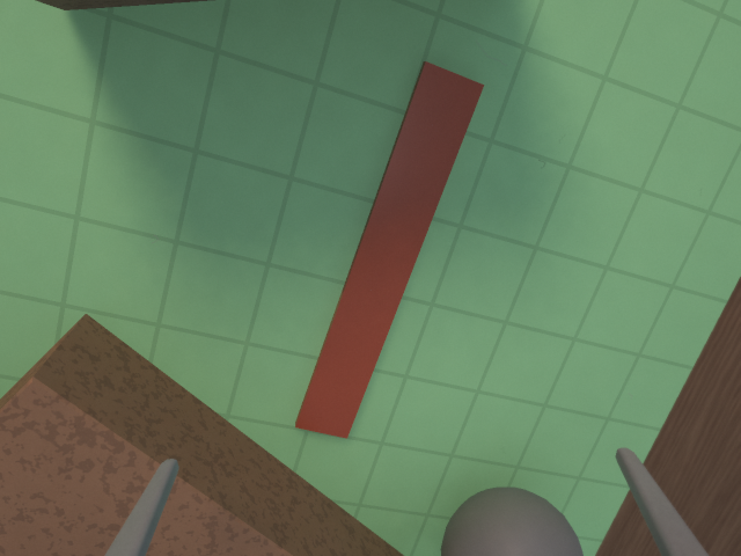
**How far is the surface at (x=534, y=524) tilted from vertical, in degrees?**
~17 degrees

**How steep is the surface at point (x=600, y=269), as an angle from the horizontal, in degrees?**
~0 degrees

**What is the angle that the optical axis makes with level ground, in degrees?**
~69 degrees

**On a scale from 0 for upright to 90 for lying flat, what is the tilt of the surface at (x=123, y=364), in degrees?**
~0 degrees

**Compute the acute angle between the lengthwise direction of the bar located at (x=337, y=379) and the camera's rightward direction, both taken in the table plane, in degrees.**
~70 degrees

